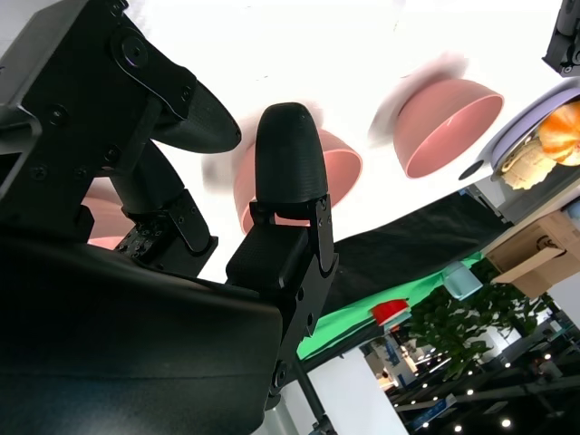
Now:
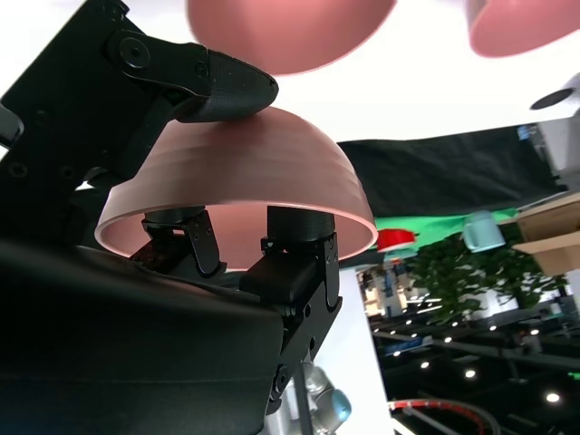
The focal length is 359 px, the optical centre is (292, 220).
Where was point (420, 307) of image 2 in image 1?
[431, 365]
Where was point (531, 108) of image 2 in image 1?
[459, 179]
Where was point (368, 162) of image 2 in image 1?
[346, 251]
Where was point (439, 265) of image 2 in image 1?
[434, 317]
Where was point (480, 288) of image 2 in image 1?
[480, 328]
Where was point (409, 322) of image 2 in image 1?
[425, 385]
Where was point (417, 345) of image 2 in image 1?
[442, 409]
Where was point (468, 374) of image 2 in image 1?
[504, 424]
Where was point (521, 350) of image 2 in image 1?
[543, 379]
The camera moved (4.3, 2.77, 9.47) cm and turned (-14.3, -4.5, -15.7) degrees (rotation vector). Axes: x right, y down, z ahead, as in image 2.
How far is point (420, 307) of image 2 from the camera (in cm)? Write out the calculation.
Same point in image 1: (431, 365)
Lens distortion: small
With the camera's turn undone = (431, 365) rotated by (14.3, 4.5, 15.7) degrees = (421, 306)
Disparity in x = 421 - 420 = 1 px, too small to triangulate
Depth by eye ≈ 523.4 cm
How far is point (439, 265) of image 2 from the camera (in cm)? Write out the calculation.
Same point in image 1: (434, 317)
Lens distortion: small
With the camera's turn undone = (434, 317) rotated by (14.3, 4.5, 15.7) degrees = (440, 265)
Disparity in x = 440 - 439 = 1 px, too small to triangulate
Depth by eye ≈ 393.6 cm
